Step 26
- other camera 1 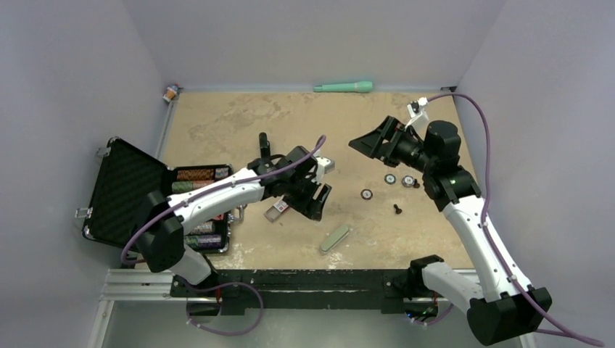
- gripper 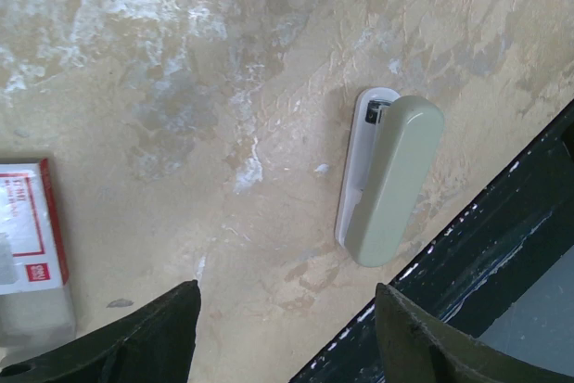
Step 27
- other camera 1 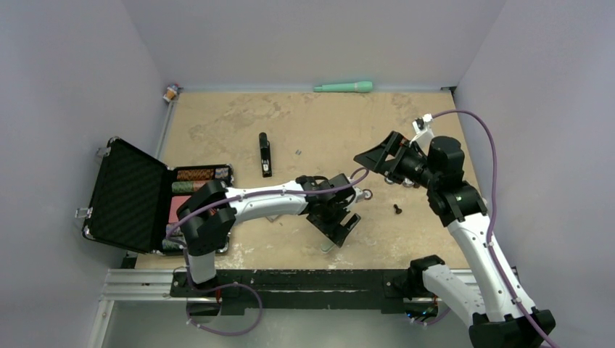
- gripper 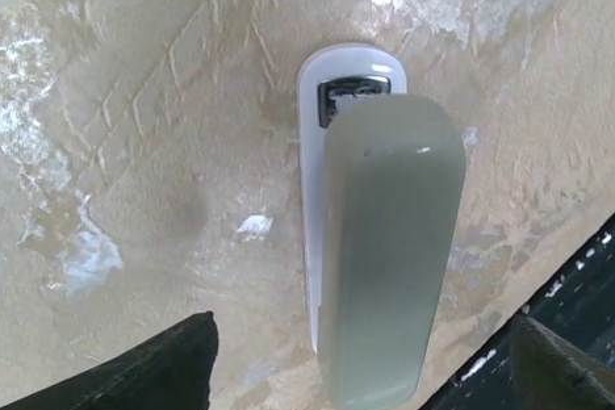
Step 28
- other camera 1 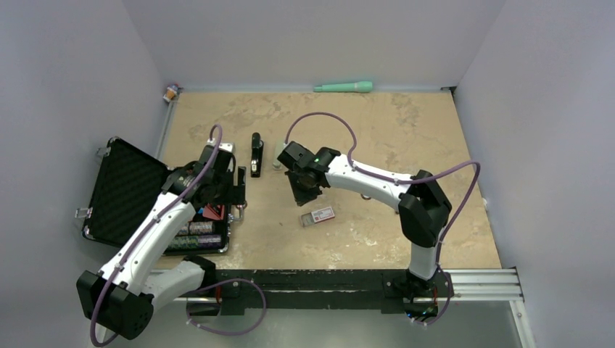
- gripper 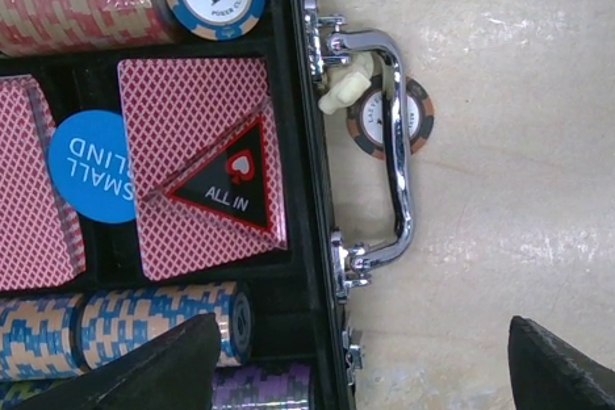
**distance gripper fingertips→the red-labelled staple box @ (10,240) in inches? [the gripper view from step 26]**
5.9

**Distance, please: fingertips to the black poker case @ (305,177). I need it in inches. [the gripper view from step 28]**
3.9

